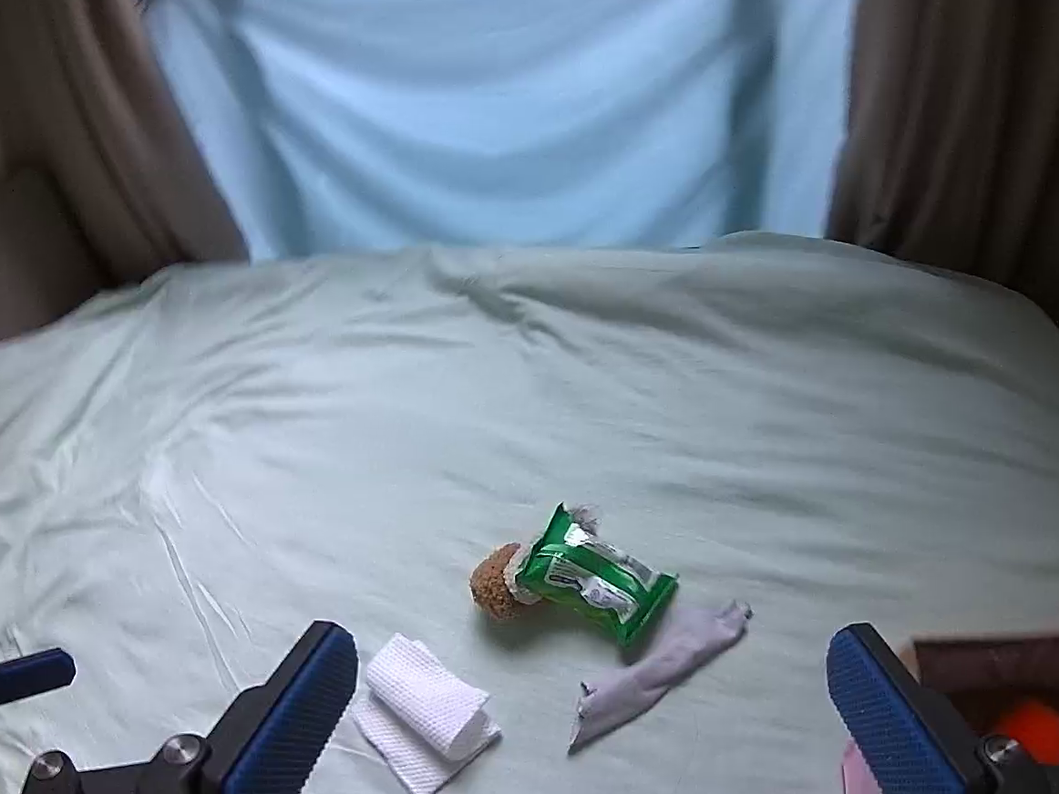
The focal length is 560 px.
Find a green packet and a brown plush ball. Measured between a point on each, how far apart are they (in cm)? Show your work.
Green packet: pixel (573, 569), depth ≈ 35.7 cm
Brown plush ball: pixel (487, 581), depth ≈ 36.3 cm
Difference in the image plane ≈ 5.9 cm
Depth difference = 36.3 − 35.7 = 0.6 cm
Total distance = √(difference in the image plane² + depth difference²) = √(5.9² + 0.6²) = 5.9 cm
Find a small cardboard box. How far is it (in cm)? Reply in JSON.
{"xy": [988, 672], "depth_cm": 26.1}
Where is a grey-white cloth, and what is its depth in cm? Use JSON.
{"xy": [689, 638], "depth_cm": 35.9}
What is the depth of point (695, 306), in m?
0.536
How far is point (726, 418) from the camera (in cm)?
46.8
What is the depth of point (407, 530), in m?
0.429
